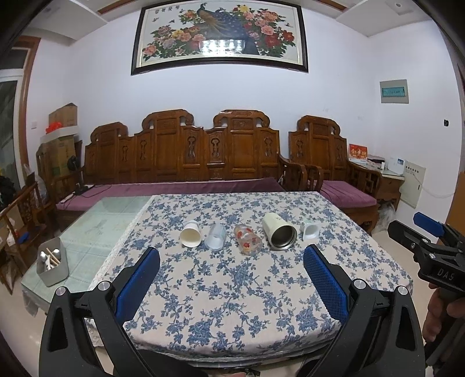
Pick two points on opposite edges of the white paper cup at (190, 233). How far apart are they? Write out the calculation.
Actual size: about 7.2 cm
Edge pixels: (179, 236), (201, 232)
Size in the image = sqrt((201 - 179)^2 + (236 - 232)^2) = 22 px
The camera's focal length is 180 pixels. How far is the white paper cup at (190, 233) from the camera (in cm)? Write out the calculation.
Distance from the camera = focal length * actual size / size in the image = 180 * 7.2 / 22 = 58.9 cm
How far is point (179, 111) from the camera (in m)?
1.486
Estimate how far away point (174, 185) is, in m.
1.476
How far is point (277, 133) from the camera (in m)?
1.585
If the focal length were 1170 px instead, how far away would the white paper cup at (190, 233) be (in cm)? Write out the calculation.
Distance from the camera = focal length * actual size / size in the image = 1170 * 7.2 / 22 = 382.9 cm
